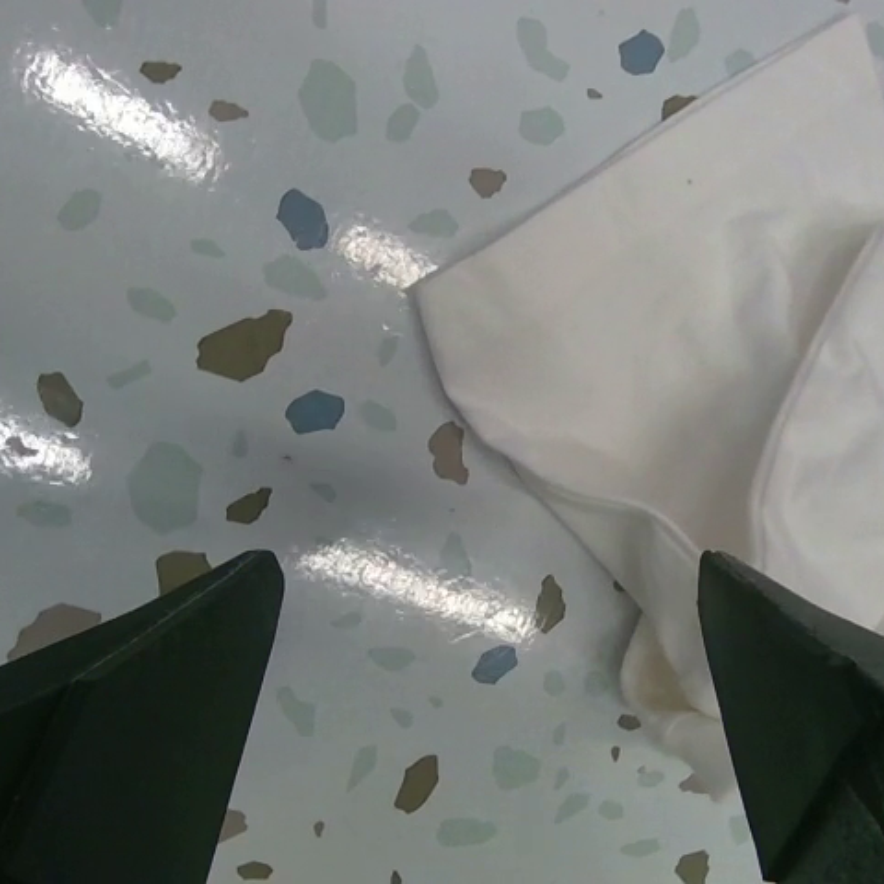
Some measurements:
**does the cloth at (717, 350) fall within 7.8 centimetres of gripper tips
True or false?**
False

